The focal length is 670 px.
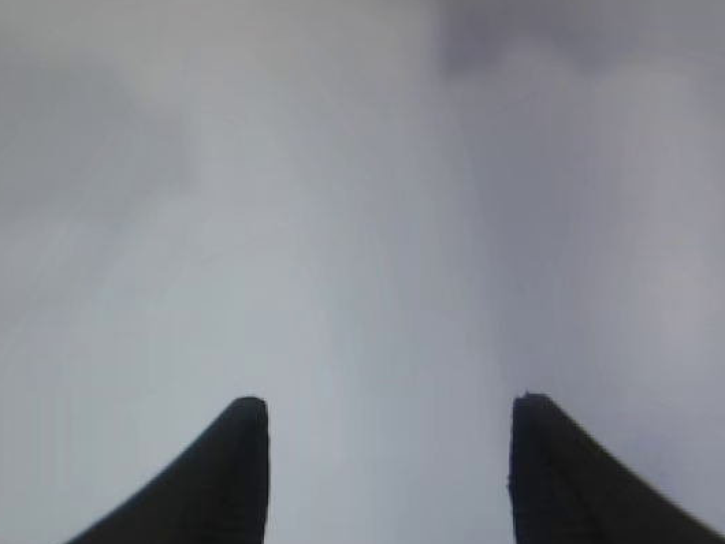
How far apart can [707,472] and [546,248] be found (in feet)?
0.429

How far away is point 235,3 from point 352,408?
0.177m

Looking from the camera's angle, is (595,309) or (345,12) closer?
(345,12)

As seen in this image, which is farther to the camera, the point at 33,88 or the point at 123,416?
the point at 123,416

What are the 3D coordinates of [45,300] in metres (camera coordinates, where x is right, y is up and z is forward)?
(-0.134, -0.012, 0.291)

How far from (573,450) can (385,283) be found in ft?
0.647

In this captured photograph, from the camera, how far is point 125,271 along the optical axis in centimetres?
28.9

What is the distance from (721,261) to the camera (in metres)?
0.291

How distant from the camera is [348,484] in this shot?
0.307 meters

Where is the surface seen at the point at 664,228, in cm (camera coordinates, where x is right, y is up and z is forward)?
(13.0, 1.9, 28.8)

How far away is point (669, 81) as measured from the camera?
27.7 cm

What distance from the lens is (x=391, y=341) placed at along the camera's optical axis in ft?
0.968

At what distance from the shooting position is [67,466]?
11.95 inches

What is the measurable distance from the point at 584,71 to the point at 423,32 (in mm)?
68

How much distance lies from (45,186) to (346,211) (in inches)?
4.89

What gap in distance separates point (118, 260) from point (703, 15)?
0.262 meters

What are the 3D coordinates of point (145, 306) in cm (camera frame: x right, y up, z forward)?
(-9.3, -1.5, 29.1)

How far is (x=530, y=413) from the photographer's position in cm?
11.0

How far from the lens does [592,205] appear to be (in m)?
0.286

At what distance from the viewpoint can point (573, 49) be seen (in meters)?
0.274
